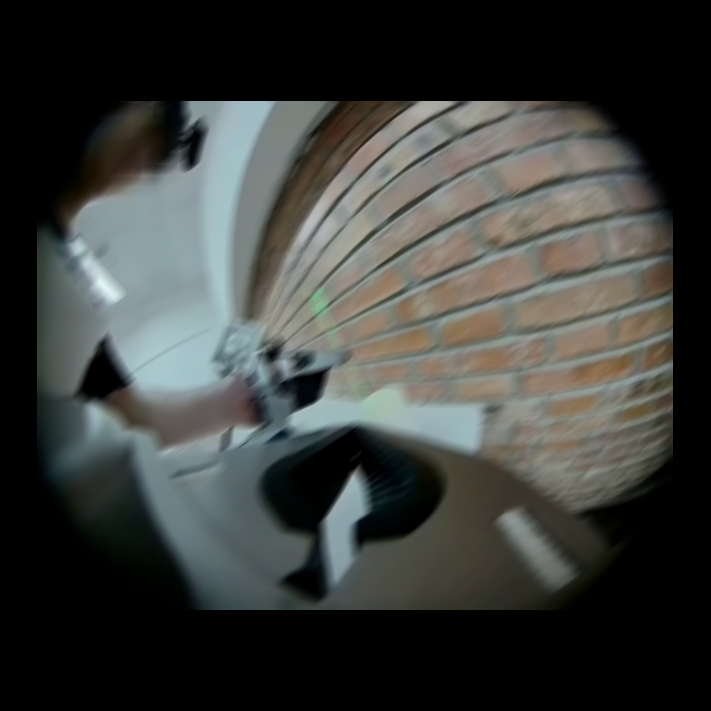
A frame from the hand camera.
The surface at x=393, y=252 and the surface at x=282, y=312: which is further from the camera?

the surface at x=282, y=312

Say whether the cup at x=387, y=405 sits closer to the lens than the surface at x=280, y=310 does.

yes

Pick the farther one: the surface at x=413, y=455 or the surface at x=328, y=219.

the surface at x=328, y=219

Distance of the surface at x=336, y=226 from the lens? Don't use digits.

twenty-six centimetres

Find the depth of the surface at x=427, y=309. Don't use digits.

twenty-three centimetres

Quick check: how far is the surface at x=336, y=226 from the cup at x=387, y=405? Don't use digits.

thirty-seven centimetres

